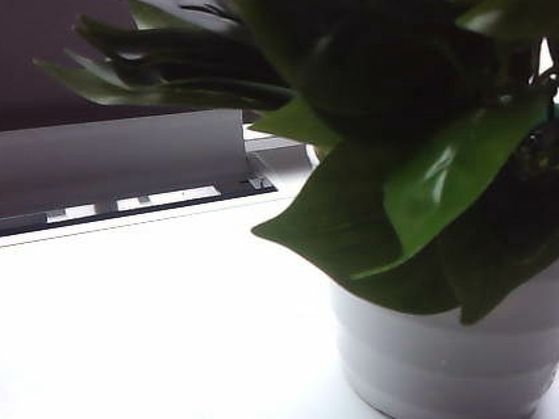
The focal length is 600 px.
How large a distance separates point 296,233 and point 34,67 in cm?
46.4

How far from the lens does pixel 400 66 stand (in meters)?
0.151

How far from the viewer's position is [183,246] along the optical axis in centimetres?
48.1

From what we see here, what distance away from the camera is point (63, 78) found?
18.5cm

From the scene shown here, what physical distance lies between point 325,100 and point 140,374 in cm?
24.7

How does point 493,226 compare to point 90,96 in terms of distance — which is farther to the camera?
point 90,96

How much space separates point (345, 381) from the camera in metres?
0.337

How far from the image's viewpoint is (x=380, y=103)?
0.154 m

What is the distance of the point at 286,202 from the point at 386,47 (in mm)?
401

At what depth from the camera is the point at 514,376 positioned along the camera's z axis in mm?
268

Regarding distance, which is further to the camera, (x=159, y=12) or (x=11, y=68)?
(x=11, y=68)

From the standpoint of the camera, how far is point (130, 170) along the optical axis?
58.1cm

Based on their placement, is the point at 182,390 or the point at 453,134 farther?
the point at 182,390

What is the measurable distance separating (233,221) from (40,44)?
231 millimetres

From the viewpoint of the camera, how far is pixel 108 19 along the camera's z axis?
55.6 cm

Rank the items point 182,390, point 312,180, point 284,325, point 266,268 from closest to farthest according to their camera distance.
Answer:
1. point 312,180
2. point 182,390
3. point 284,325
4. point 266,268

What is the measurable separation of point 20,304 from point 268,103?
296 millimetres

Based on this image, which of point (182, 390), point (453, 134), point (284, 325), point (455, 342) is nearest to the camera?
point (453, 134)

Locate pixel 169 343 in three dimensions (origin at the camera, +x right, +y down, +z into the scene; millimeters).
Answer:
(-68, 83, 371)

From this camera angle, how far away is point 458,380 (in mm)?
269

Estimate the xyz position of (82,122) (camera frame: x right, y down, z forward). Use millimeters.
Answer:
(-187, -82, 583)

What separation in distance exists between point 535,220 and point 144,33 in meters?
0.130

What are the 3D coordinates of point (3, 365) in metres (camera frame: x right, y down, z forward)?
(-0.161, 0.092, 0.355)
